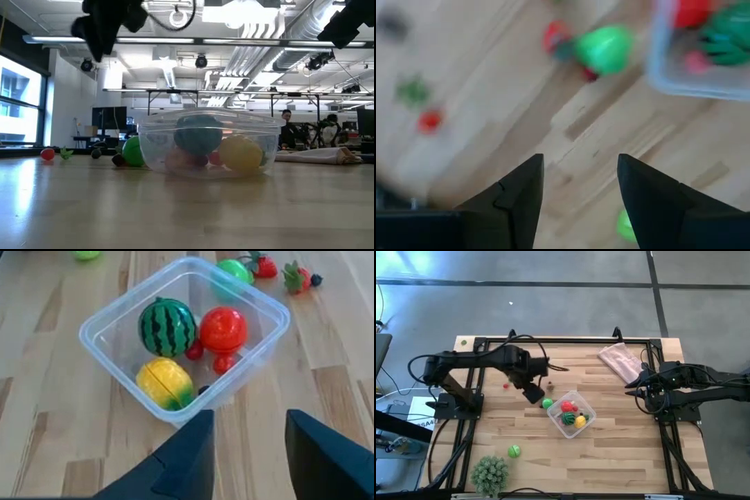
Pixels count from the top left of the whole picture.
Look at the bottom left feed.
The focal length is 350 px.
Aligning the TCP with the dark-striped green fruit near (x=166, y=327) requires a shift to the left.
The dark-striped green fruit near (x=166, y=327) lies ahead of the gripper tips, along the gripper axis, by 26.4cm.
